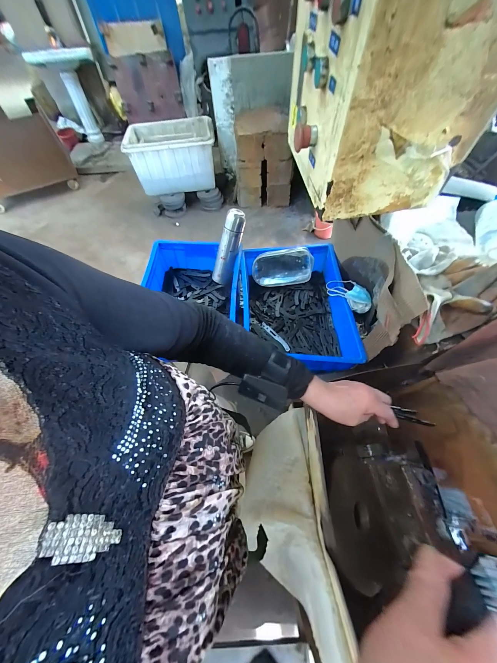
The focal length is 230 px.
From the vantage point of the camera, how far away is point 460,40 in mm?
232

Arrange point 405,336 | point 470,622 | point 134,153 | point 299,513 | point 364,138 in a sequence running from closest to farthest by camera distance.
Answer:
point 470,622, point 364,138, point 299,513, point 405,336, point 134,153

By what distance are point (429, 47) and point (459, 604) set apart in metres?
0.506

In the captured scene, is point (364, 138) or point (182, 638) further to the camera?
point (364, 138)

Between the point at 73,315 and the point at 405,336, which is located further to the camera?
the point at 405,336

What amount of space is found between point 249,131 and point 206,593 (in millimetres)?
2105

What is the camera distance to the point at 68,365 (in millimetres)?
153

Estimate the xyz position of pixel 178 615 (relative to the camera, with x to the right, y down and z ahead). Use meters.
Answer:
(-0.048, 0.193, 0.154)

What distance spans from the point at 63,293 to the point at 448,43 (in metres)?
0.441

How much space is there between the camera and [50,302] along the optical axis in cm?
15.8

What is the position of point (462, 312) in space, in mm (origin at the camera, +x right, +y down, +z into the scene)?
(387, -35, 410)

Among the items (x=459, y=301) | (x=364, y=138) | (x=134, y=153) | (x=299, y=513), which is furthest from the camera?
(x=134, y=153)

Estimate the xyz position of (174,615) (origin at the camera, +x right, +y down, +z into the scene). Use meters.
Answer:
(-0.050, 0.192, 0.153)

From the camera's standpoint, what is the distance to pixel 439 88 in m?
0.262

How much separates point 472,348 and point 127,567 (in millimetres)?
547

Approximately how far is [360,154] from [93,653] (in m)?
0.525

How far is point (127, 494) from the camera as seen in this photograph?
0.536 ft

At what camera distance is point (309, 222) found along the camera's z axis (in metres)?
1.854

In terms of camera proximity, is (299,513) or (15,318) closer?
(15,318)

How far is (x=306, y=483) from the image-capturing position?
456mm

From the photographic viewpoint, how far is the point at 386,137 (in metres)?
0.299

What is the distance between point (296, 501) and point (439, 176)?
62.7 cm

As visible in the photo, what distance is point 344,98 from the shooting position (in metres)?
0.276
